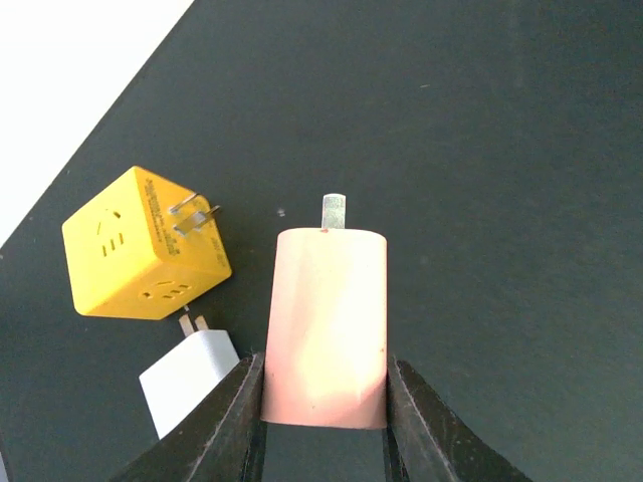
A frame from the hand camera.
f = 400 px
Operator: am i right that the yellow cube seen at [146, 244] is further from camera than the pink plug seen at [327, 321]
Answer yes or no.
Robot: yes
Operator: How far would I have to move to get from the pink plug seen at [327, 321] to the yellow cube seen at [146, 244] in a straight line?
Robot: approx 13.5 cm
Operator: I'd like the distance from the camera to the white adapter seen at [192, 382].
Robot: It's roughly 19.7 cm from the lens.
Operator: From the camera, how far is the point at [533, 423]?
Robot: It's 15.7 cm away.
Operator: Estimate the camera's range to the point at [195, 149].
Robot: The camera is 27.1 cm from the point at [195, 149].
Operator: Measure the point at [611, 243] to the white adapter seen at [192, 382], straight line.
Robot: Close to 19.9 cm.
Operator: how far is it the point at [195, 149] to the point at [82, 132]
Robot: They're about 14.6 cm apart.
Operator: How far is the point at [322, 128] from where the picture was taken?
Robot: About 23.0 cm from the camera.
